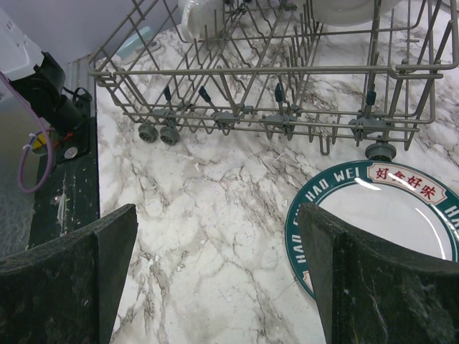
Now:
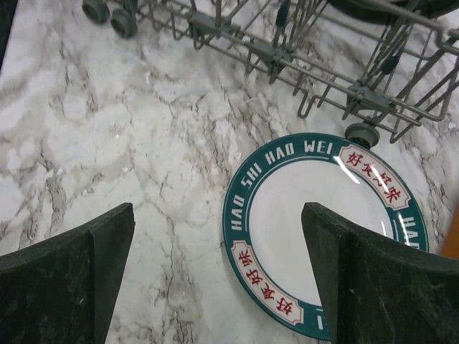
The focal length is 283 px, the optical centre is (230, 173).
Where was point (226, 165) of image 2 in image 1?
[278, 213]
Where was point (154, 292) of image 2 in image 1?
[254, 333]
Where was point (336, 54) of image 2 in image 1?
[337, 93]
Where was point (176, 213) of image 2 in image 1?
[251, 264]
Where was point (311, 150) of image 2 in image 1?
[342, 178]
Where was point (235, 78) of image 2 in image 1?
[262, 143]
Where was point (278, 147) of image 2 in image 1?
[314, 186]
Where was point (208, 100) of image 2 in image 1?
[247, 168]
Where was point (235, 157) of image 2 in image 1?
[283, 205]
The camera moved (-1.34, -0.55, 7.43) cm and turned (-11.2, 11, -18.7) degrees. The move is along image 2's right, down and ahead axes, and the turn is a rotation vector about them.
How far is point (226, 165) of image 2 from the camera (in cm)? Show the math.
In image 1: (278, 213)
Lens distortion: small
Without the rotation = (278, 213) rotated by (11.2, -11, 18.7) degrees = (218, 162)
Parallax in x = 218 - 226 = -8 px, too small to triangulate
Depth ~ 31.2 cm
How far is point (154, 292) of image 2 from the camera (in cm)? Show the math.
In image 1: (254, 333)
Lens distortion: small
Without the rotation = (254, 333) rotated by (11.2, -11, 18.7) degrees = (160, 260)
Parallax in y = 260 - 292 = -32 px
Pixels from centre = 260 - 173 = 87 px
Depth = (focal length * move down - pixels from centre * move ahead) / parallax = (283 * (-0.55) - 87 * 7.43) / (-32) = (-155.65 - 646.41) / (-32) = -802.06 / (-32) = 25.1 cm
